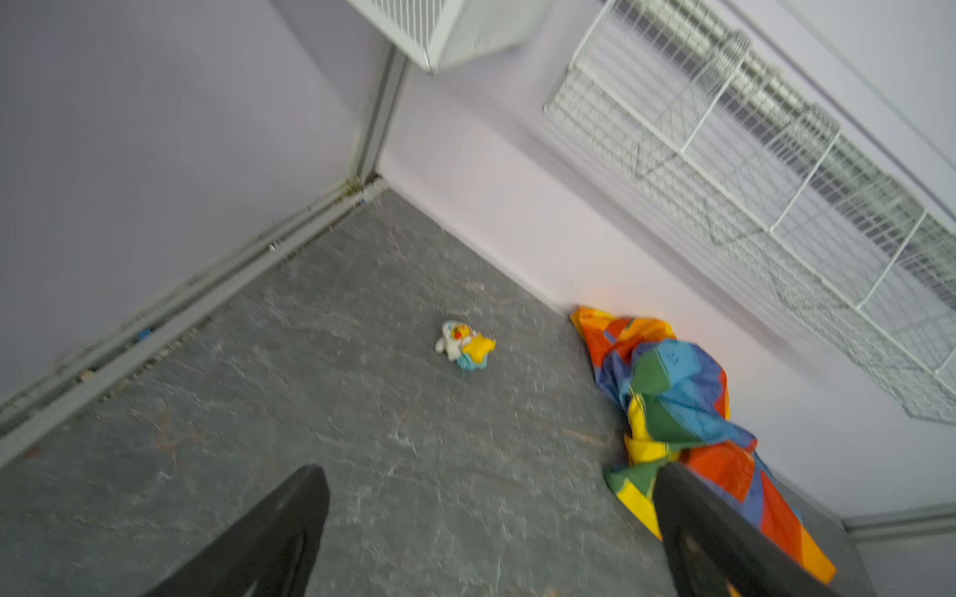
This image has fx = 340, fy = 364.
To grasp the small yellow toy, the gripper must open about 43 mm.
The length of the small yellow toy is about 61 mm.
